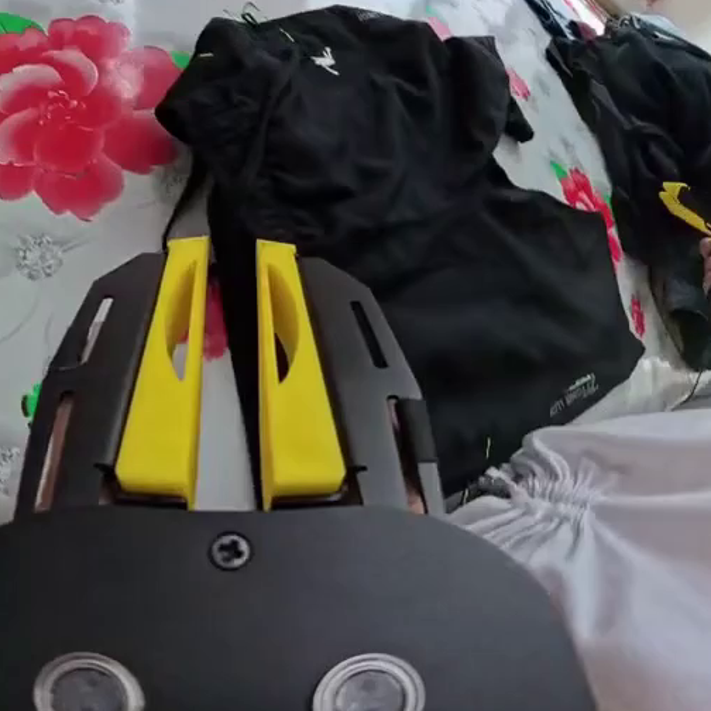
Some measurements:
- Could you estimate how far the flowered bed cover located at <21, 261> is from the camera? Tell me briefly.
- The z-distance from the camera to the flowered bed cover located at <21, 261> is 0.243 meters.
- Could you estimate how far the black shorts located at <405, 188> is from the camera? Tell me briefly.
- The z-distance from the camera to the black shorts located at <405, 188> is 0.451 meters.
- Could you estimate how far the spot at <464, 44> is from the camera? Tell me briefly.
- The z-distance from the camera to the spot at <464, 44> is 0.490 meters.
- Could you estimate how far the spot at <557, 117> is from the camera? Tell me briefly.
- The z-distance from the camera to the spot at <557, 117> is 0.808 meters.
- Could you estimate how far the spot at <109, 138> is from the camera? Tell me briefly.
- The z-distance from the camera to the spot at <109, 138> is 0.284 meters.
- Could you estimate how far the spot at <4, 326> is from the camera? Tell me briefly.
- The z-distance from the camera to the spot at <4, 326> is 0.234 meters.
